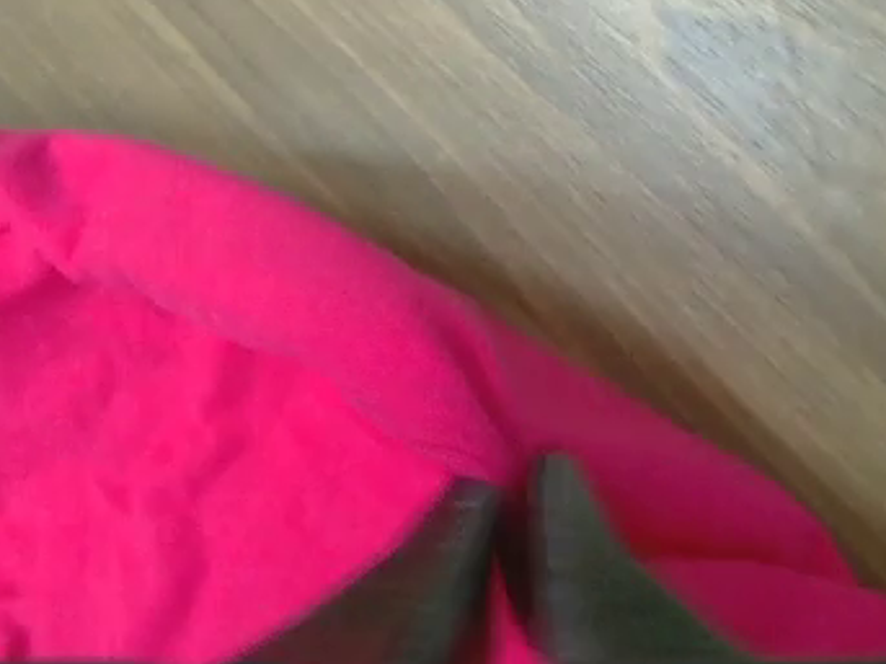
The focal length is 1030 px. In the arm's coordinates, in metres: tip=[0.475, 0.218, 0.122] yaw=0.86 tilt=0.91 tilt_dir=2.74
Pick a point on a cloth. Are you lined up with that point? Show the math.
Cloth: pixel (73, 399)
Going straight down, the gripper lands at: (628, 434)
Error right in the picture ≈ -0.163 m
Error up in the picture ≈ 0.002 m
Picture right, in the arm's axes = (cos(yaw), sin(yaw)) = (cos(0.86), sin(0.86)) = (0.652, 0.758)
Picture up, in the arm's axes = (-sin(yaw), cos(yaw)) = (-0.758, 0.652)
Move = error right * picture right + error up * picture up = -0.163 * (0.652, 0.758) + 0.002 * (-0.758, 0.652) = (-0.108, -0.122) m
New position = tip + move = (0.475, 0.218) + (-0.108, -0.122) = (0.367, 0.096) m
Length of the move = sqrt((-0.108)^2 + (-0.122)^2) = 0.163 m
Lined up (within 0.02 m)? 0.163 >= 0.02, so no
